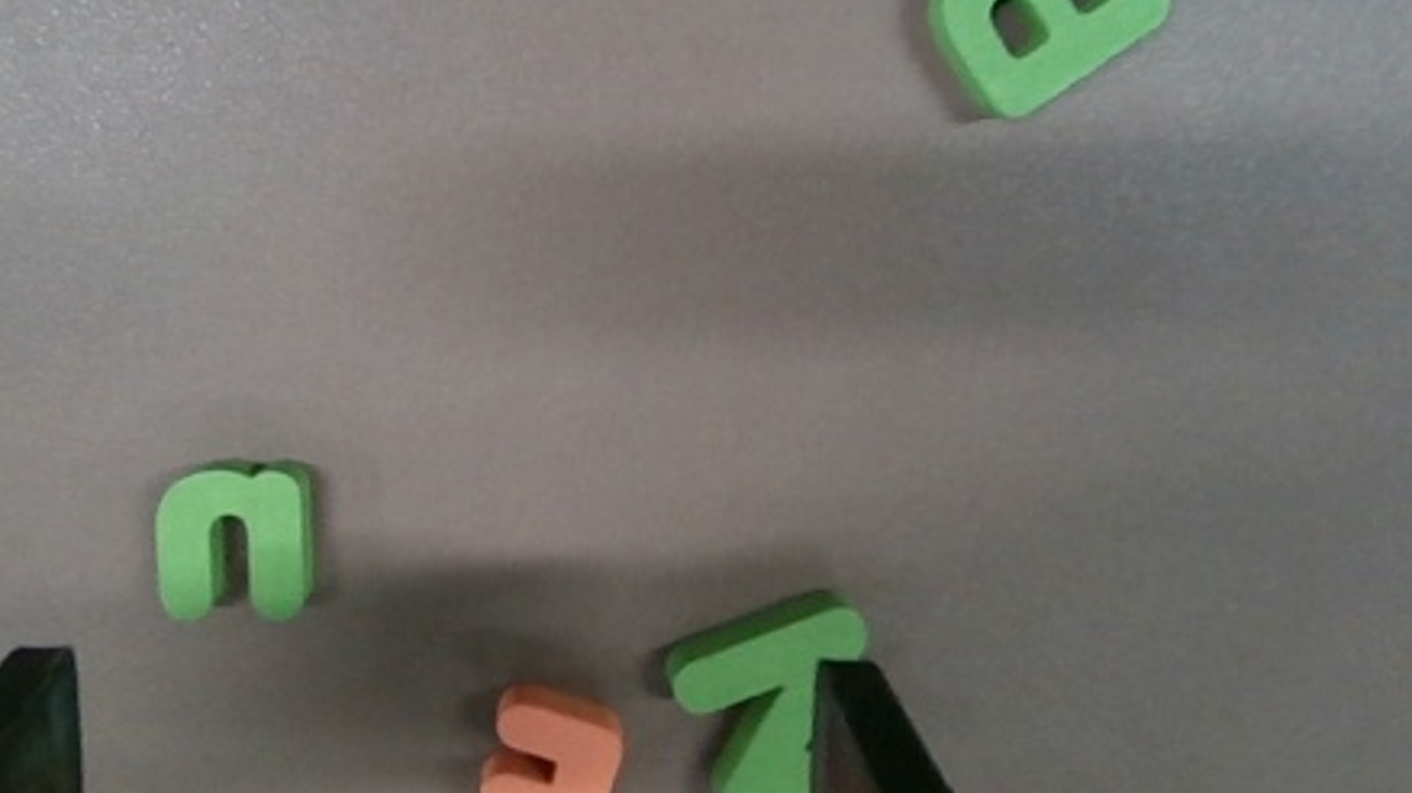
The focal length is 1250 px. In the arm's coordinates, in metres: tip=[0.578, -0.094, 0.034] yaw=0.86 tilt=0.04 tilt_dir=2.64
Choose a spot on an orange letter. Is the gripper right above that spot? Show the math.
Orange letter: at (549, 781)
Going straight down, the gripper lands at: (466, 611)
Gap right in the picture ≈ 0.013 m
Gap up in the picture ≈ -0.026 m
Picture right, in the arm's axes = (cos(yaw), sin(yaw)) = (cos(0.86), sin(0.86)) = (0.652, 0.758)
Picture up, in the arm's axes = (-sin(yaw), cos(yaw)) = (-0.758, 0.652)
Move = gap right × picture right + gap up × picture up = 0.013 × (0.652, 0.758) + (-0.026) × (-0.758, 0.652) = (0.028, -0.007) m
Goal = tip + move = (0.578, -0.094) + (0.028, -0.007) = (0.606, -0.101) m
Distance to move = √(0.028² + (-0.007)²) = 0.029 m
Lined up (within 0.02 m)? 0.029 ≥ 0.02, so no
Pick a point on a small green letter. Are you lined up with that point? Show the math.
Small green letter: at (1042, 14)
Going straight down, the gripper lands at: (466, 611)
Gap right in the picture ≈ 0.090 m
Gap up in the picture ≈ 0.093 m
Picture right, in the arm's axes = (cos(yaw), sin(yaw)) = (cos(0.86), sin(0.86)) = (0.652, 0.758)
Picture up, in the arm's axes = (-sin(yaw), cos(yaw)) = (-0.758, 0.652)
Move = gap right × picture right + gap up × picture up = 0.090 × (0.652, 0.758) + 0.093 × (-0.758, 0.652) = (-0.012, 0.129) m
Goal = tip + move = (0.578, -0.094) + (-0.012, 0.129) = (0.566, 0.035) m
Distance to move = √((-0.012)² + 0.129²) = 0.130 m
Lined up (within 0.02 m)? 0.130 ≥ 0.02, so no
